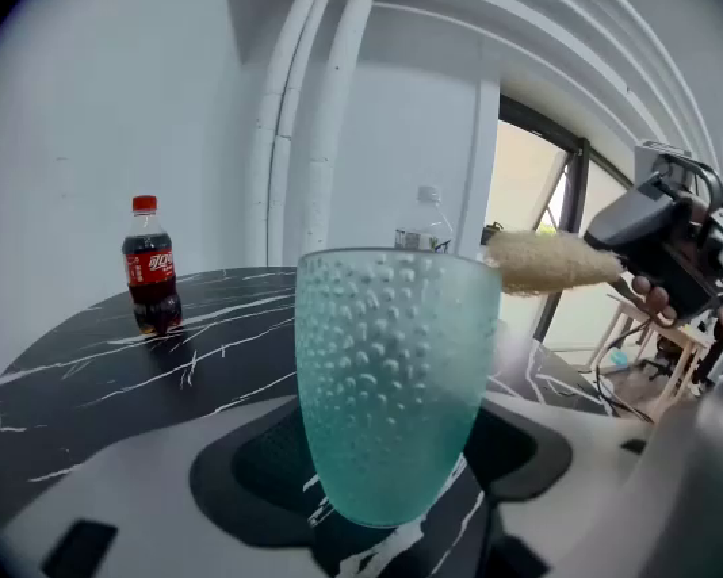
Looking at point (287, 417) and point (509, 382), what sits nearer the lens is point (287, 417).
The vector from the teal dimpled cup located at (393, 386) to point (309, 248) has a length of 59 cm.
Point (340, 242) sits 75 cm from the camera.
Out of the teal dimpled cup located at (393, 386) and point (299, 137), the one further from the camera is point (299, 137).
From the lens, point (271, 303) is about 32 cm away.
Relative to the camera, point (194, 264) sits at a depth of 67 cm.
